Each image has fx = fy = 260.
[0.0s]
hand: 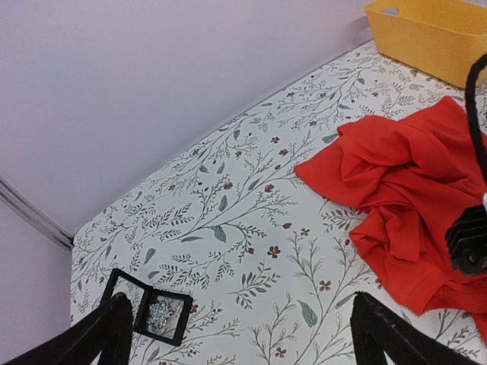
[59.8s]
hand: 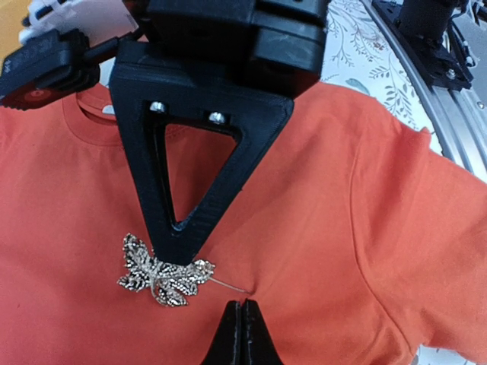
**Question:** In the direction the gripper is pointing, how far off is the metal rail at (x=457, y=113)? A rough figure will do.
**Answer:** Approximately 13cm.

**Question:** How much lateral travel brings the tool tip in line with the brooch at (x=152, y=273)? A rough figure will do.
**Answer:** It's 4cm left.

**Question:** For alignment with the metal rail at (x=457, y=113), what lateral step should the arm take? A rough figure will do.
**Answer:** It comes to 21cm right.

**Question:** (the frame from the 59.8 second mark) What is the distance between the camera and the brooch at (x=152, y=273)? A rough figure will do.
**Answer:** 10cm, roughly.

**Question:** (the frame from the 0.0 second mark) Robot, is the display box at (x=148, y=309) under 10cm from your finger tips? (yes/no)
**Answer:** no

